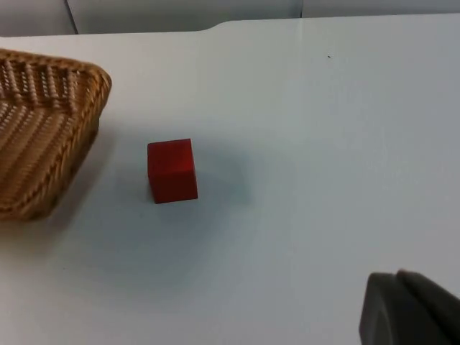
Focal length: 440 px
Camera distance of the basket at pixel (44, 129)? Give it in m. That's 0.561 meters.
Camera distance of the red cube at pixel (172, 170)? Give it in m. That's 0.460 meters.
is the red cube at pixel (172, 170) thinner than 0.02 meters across no
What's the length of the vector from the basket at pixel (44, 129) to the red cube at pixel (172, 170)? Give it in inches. approx 8.2 inches
